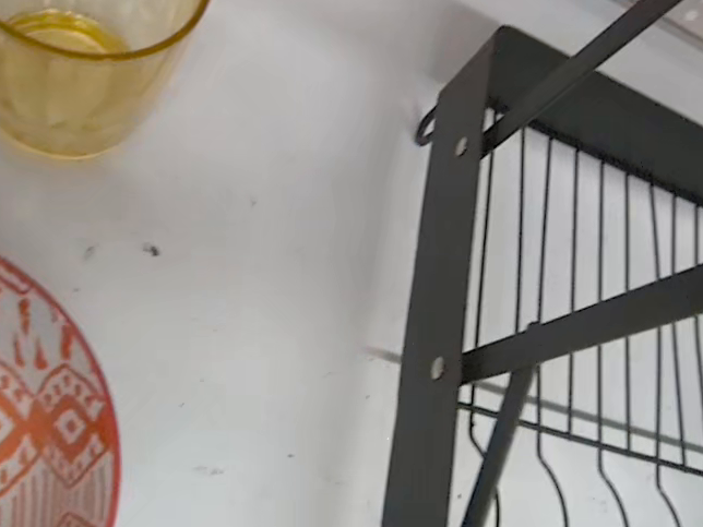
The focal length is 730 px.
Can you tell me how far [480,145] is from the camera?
300 millimetres

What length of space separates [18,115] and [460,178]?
168mm

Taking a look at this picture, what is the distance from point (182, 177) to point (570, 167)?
0.662 feet

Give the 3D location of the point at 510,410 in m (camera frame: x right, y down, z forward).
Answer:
(0.052, 0.045, 0.236)

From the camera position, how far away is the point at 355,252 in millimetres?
343

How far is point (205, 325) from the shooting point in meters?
0.306

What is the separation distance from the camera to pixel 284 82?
359 millimetres

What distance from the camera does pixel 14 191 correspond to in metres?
0.293

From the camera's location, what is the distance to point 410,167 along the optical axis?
373 mm

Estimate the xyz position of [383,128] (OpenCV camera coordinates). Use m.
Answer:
(0.017, -0.064, 0.374)

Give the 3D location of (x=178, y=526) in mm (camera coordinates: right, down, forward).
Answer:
(-63, 91, 277)

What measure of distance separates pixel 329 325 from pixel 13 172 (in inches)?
5.45

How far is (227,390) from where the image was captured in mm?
300

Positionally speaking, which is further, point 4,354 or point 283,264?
point 283,264

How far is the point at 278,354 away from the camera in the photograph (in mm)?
314

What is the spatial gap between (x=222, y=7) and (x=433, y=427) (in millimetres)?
215

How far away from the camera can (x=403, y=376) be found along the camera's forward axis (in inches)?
11.82

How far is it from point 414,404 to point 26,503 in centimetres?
13.7

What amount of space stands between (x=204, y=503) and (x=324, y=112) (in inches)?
7.03
